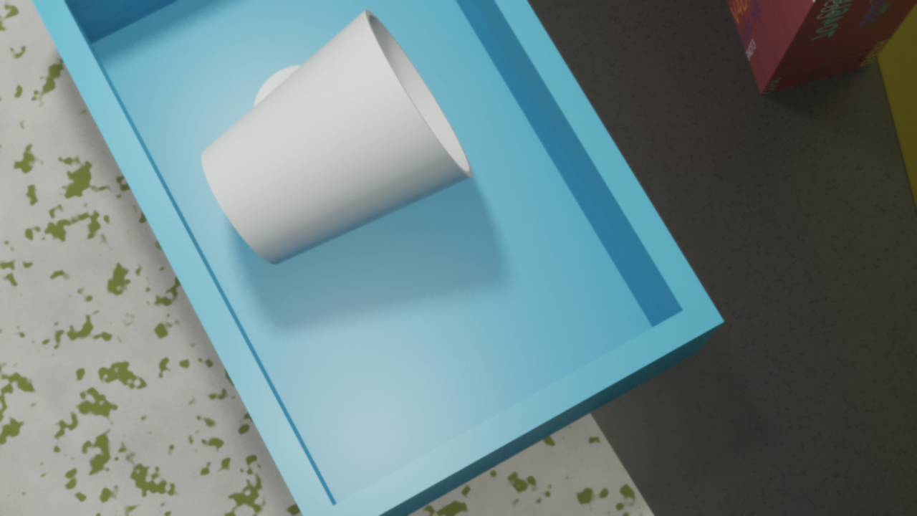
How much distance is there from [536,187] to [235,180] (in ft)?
0.524

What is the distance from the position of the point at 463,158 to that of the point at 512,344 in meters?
0.094

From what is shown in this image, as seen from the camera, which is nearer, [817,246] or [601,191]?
[601,191]

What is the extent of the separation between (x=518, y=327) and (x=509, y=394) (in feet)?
0.110

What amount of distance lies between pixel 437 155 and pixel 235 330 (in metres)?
0.117

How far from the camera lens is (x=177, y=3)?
30.12 inches

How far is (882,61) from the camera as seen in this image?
1.317 metres

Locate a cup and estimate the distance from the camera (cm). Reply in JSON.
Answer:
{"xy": [334, 147], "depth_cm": 64.7}

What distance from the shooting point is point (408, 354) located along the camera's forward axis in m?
0.721

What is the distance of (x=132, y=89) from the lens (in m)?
0.753

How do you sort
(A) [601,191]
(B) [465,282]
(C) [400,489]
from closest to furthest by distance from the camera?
(C) [400,489]
(A) [601,191]
(B) [465,282]

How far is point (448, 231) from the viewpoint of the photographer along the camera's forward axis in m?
0.736

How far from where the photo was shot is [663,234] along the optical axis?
66.1 cm

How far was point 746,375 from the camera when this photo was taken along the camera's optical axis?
72.2 centimetres

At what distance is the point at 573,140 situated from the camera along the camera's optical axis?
2.240 feet

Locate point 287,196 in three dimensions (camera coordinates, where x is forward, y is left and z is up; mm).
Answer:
(657, 75, 27)

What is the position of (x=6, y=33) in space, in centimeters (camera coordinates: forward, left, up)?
(76.4, 23.2, 11.5)
